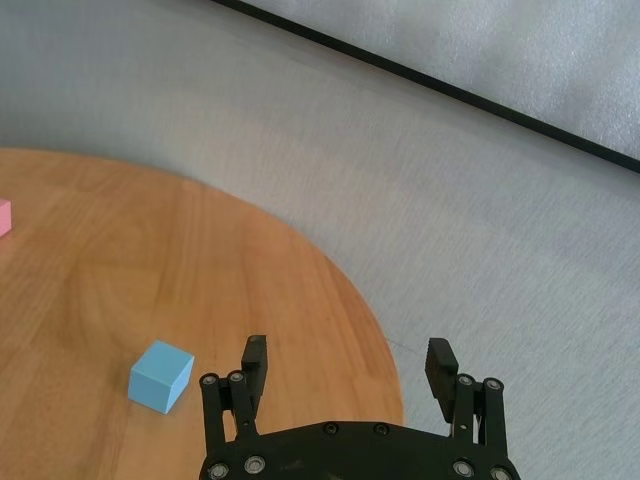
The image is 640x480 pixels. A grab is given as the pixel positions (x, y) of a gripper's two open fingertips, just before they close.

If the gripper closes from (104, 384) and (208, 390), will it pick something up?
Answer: Yes

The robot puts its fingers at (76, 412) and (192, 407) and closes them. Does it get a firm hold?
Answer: No

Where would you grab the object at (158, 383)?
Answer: [[126, 369], [194, 400]]

